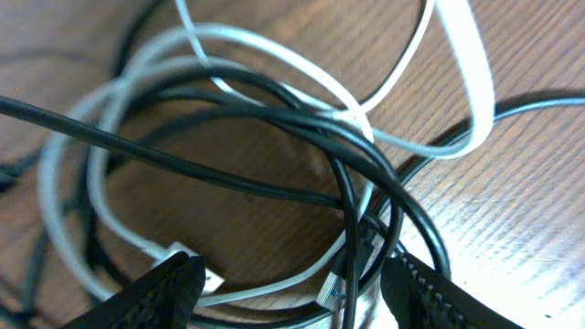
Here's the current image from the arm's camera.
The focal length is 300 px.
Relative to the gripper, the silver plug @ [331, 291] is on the right.
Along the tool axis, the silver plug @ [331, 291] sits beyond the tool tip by 1.2 cm.
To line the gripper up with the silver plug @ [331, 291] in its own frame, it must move 2.4 cm down.
